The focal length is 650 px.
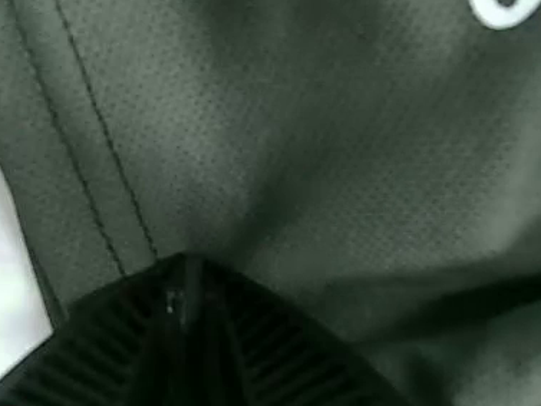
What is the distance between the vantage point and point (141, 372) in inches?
3.87

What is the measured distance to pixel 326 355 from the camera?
99 mm

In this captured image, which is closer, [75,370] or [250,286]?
[75,370]

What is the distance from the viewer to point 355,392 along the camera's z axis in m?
0.09

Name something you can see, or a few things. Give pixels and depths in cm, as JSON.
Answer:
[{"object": "dark shirt", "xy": [279, 53], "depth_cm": 10.4}]

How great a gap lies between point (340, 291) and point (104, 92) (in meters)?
0.06

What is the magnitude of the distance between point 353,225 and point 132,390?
0.154 feet

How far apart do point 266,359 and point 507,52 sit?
0.06 m

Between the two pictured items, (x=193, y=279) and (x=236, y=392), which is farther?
(x=193, y=279)

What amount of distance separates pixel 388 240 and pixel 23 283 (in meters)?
0.07

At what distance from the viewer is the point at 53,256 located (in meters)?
0.12

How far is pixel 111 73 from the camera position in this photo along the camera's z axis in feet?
0.34

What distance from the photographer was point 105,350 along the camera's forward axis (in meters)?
0.10

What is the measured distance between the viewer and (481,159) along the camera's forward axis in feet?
0.35

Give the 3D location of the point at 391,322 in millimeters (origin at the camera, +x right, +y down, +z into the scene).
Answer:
(24, 23, 130)

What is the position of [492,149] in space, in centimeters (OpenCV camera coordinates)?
(3.5, -0.9, 10.6)

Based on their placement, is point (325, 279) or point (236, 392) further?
point (325, 279)

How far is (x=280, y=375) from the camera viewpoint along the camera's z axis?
95 mm
